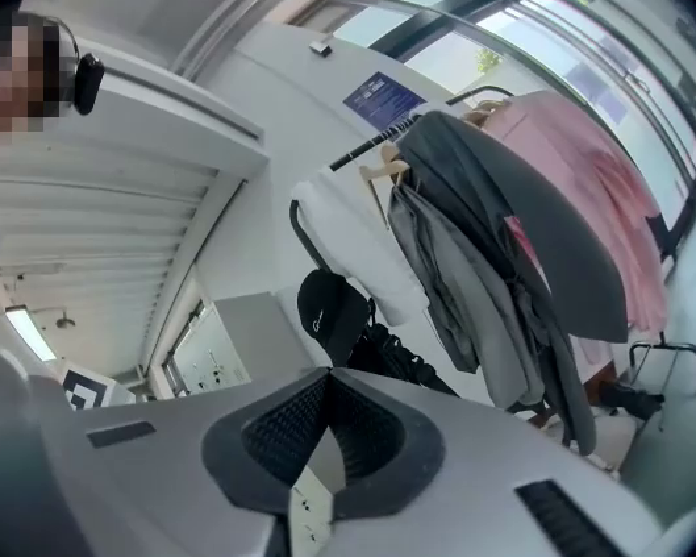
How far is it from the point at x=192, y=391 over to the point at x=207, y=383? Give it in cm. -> 32.6 cm
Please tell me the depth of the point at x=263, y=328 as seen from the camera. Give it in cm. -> 103.9 cm
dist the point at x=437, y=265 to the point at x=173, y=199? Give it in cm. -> 187.1 cm
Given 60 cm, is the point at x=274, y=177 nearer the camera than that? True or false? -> False
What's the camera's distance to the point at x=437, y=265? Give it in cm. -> 40.8 cm
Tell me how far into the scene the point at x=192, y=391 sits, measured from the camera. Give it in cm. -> 108.4 cm
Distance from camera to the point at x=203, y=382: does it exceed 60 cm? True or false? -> True
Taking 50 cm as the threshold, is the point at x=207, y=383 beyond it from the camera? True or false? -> True
